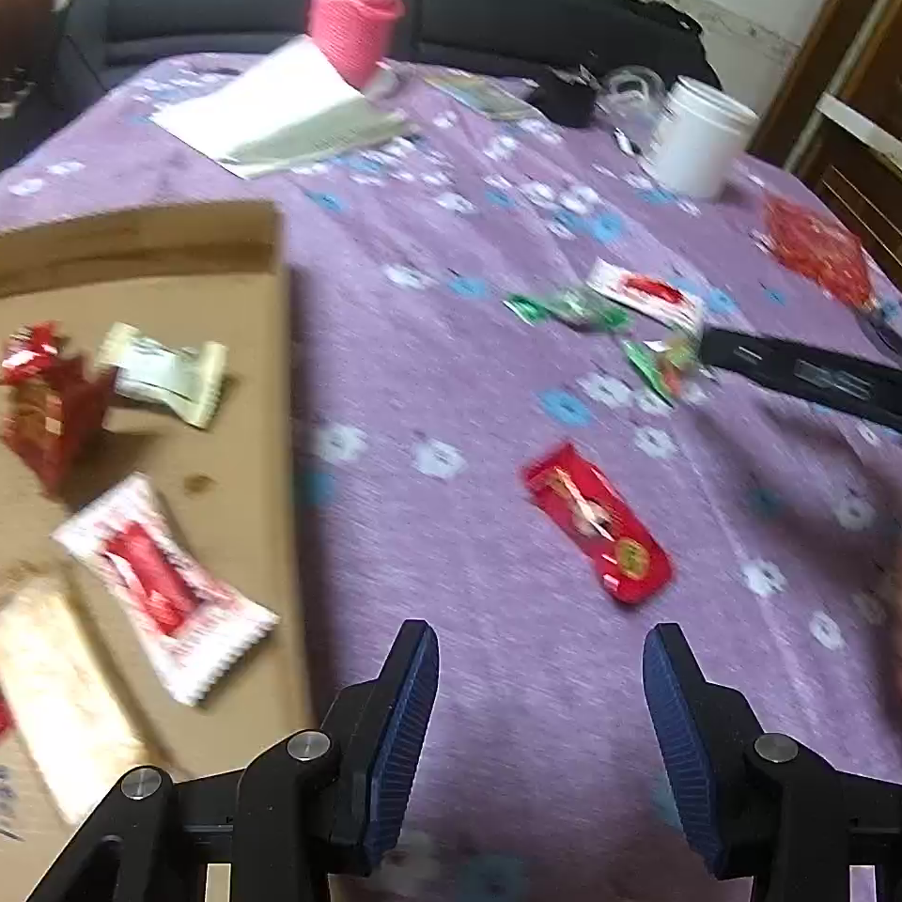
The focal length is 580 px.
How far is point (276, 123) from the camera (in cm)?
31.6
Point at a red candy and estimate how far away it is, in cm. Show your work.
Location: (568, 487)
Edge pixels: (543, 458), (654, 593)
Span in the image = √((654 − 543)² + (593 − 458)²) = 175 px
True span ≈ 6.8 cm
Distance = focal length × true span ÷ span in the image = 580 × 6.8 ÷ 175 = 22.5 cm
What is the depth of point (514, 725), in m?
0.17
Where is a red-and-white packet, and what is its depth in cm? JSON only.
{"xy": [193, 623], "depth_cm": 14.6}
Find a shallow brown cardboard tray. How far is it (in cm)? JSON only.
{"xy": [193, 275], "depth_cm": 24.0}
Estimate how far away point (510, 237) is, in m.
0.34
